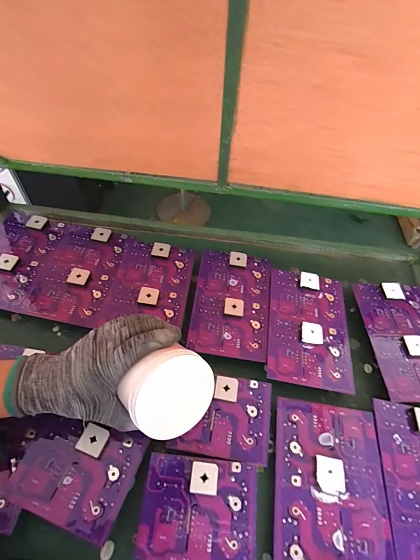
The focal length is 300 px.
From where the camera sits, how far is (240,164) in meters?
0.475

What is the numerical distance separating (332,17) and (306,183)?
0.217 metres

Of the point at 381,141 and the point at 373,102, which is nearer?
the point at 373,102

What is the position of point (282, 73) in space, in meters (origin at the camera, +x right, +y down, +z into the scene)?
(0.083, -0.235, 0.347)

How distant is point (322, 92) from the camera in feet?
1.189

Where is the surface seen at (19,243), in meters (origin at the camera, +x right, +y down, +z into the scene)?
(-0.345, -0.066, 0.553)

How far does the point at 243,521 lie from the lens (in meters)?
0.337

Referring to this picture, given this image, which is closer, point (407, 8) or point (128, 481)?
point (407, 8)

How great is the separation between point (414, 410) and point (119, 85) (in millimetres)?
562

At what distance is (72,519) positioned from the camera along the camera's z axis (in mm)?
321

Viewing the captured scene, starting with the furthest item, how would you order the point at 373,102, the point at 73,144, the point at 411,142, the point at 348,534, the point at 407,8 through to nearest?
the point at 73,144 → the point at 411,142 → the point at 373,102 → the point at 348,534 → the point at 407,8

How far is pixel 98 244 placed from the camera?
1.845 ft

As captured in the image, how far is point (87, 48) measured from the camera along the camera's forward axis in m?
0.301

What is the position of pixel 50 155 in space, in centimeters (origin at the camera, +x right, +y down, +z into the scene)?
(-26.0, -20.3, 49.8)

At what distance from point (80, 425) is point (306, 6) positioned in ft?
1.690

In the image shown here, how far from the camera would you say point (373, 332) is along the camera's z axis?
0.480 m

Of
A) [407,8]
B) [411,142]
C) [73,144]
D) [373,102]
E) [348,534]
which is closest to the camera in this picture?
[407,8]

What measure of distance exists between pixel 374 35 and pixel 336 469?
47.5cm

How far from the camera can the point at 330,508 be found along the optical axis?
0.346m

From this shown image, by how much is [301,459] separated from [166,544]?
177 mm

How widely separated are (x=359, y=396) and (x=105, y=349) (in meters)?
0.372

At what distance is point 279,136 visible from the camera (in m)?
0.416

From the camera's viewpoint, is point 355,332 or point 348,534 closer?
point 348,534
